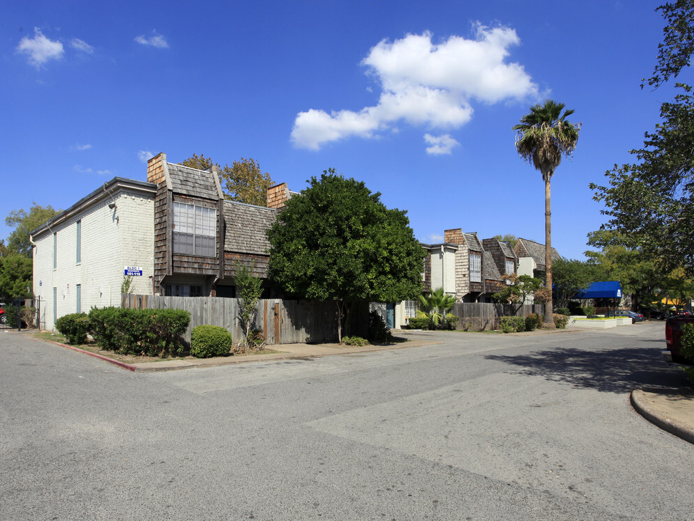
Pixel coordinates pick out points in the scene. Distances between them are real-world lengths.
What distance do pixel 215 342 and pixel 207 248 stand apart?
18.4ft

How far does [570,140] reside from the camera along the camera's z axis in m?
31.0

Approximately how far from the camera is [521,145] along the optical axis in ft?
105

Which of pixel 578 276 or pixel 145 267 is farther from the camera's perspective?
pixel 578 276

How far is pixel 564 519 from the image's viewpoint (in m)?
3.99

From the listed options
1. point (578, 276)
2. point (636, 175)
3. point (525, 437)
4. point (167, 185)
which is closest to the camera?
point (525, 437)

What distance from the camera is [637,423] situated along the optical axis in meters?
7.22

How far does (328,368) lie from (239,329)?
5592 mm

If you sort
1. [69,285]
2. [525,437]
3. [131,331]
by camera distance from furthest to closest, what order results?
[69,285] → [131,331] → [525,437]

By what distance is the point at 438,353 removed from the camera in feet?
56.4

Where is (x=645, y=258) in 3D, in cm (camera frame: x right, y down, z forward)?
(673, -4, 1084)

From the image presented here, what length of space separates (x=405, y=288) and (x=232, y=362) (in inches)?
299

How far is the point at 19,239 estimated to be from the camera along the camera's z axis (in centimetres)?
5966

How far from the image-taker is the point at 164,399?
28.5ft

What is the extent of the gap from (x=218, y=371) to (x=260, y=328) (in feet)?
20.0

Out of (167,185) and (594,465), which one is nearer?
(594,465)

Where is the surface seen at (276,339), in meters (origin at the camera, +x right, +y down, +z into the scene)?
(-2.86, 3.20, 19.16)

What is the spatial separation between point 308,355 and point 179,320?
4414 mm

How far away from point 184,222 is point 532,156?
23.7 m

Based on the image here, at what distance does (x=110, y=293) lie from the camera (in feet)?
61.3

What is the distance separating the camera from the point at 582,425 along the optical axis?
23.0ft

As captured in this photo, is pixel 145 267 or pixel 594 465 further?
pixel 145 267

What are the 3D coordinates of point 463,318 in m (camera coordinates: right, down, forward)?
(7.76, 3.89, 31.92)
